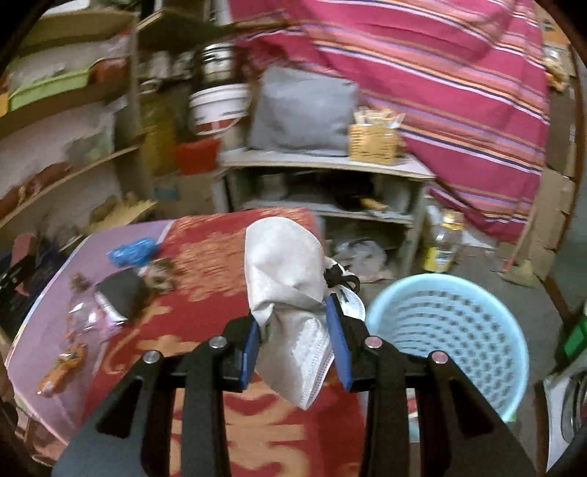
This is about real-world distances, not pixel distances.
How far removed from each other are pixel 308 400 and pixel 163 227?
52.7 cm

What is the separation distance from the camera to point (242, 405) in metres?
0.177

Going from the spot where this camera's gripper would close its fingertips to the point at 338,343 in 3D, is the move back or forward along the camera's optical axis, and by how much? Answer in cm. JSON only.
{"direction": "back", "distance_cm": 4.5}

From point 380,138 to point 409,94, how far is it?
1.363 ft

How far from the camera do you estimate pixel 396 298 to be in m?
0.283

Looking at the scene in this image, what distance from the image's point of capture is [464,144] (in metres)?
0.794

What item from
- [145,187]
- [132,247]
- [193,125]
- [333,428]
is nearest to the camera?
[333,428]

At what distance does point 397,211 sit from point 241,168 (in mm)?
645

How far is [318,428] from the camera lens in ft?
0.506

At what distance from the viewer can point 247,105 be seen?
932 mm

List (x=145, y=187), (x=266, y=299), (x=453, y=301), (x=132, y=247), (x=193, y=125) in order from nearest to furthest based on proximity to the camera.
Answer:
(x=266, y=299) < (x=453, y=301) < (x=132, y=247) < (x=145, y=187) < (x=193, y=125)

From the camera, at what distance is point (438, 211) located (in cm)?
107.3

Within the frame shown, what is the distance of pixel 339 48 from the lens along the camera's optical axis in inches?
29.31

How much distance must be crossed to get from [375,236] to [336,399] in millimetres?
913

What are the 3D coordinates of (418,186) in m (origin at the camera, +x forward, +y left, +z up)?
(0.688, -0.433, 0.191)

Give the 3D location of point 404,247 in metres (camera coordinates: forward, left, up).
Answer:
(0.857, -0.454, -0.027)

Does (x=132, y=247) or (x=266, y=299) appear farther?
(x=132, y=247)

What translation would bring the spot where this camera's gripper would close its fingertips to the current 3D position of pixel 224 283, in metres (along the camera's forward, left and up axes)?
(0.207, 0.111, -0.029)

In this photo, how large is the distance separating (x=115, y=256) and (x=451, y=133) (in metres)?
1.311

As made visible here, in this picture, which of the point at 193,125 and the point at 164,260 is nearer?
the point at 164,260

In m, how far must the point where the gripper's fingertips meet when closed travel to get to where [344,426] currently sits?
0.144

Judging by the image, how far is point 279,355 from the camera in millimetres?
108

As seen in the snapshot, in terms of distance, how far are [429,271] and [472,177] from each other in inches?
21.69

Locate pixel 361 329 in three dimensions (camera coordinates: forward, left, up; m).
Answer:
(0.088, -0.028, -0.037)

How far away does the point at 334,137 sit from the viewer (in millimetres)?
744

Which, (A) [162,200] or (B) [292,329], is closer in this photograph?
(B) [292,329]

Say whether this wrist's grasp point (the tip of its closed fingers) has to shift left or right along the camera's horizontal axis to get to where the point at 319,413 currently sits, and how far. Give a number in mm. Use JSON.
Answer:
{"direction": "right", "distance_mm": 23}
